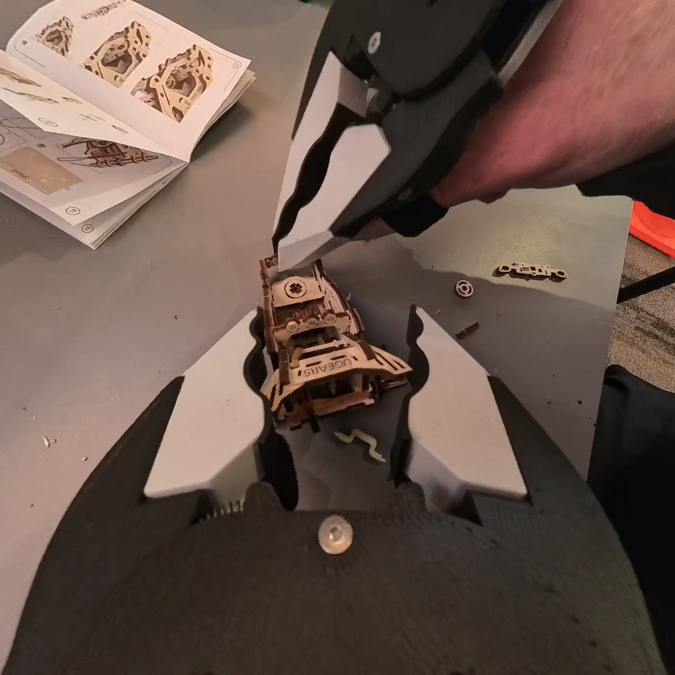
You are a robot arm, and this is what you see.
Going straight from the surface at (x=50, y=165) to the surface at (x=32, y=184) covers 1.9 centimetres.
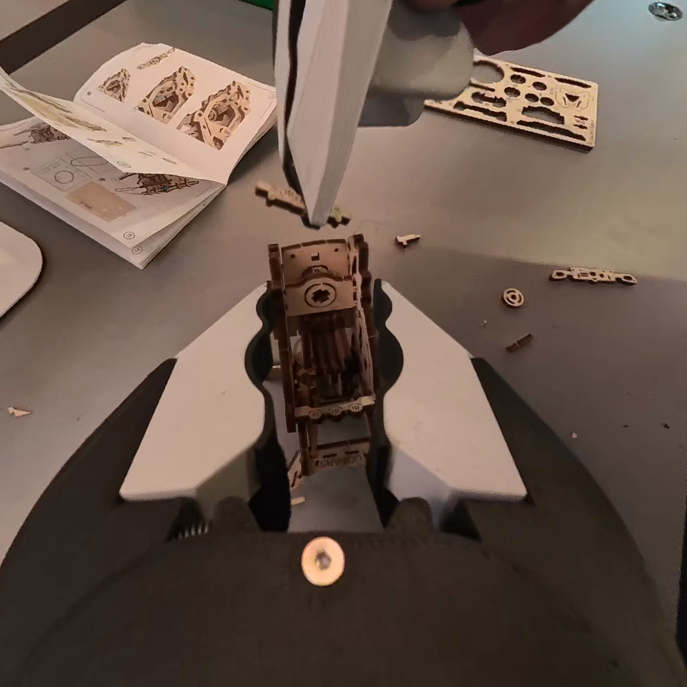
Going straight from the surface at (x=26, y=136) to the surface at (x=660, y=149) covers 50.6 centimetres.
